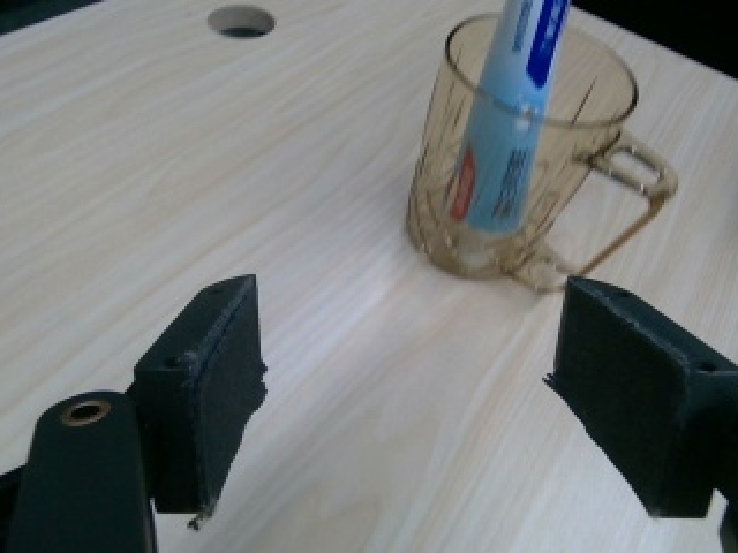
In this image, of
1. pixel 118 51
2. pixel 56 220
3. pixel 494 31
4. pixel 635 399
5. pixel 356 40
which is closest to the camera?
pixel 635 399

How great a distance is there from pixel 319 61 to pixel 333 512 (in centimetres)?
29.6

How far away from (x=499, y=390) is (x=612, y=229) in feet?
0.448

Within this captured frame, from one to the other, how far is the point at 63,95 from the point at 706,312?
0.389 m

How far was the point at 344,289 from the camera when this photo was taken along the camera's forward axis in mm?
243

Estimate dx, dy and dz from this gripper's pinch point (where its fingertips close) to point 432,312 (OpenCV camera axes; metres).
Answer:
(0.021, 0.010, 0.128)

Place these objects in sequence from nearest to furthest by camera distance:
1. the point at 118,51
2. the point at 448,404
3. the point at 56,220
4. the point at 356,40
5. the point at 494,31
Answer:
the point at 494,31 → the point at 448,404 → the point at 56,220 → the point at 118,51 → the point at 356,40

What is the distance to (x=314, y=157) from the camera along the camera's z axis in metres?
0.294

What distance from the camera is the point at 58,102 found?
294 millimetres

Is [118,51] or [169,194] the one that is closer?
[169,194]

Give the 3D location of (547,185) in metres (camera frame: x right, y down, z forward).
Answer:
(0.072, -0.037, 0.201)

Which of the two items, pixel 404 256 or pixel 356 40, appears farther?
pixel 356 40

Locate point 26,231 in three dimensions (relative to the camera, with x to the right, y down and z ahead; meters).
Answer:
(-0.164, -0.022, 0.238)

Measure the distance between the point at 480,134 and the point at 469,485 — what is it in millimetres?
137

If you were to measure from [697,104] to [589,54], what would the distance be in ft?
0.811

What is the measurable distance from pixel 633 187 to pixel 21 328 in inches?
9.95

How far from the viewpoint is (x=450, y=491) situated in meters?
0.195

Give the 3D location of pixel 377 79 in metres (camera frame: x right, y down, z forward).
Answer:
(0.006, -0.138, 0.350)

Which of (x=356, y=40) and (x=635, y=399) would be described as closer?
(x=635, y=399)

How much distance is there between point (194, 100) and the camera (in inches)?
12.28

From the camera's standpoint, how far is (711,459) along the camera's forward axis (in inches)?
2.79

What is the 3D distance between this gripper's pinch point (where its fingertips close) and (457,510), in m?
0.116

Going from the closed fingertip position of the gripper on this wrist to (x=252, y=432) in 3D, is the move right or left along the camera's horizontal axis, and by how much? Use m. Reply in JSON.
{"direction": "left", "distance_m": 0.055}

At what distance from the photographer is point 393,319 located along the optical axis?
0.775 ft

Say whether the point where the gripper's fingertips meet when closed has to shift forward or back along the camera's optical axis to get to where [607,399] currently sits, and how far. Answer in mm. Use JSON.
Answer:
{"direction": "back", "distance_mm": 28}

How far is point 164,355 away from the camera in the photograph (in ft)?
0.229

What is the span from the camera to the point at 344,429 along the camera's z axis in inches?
7.99
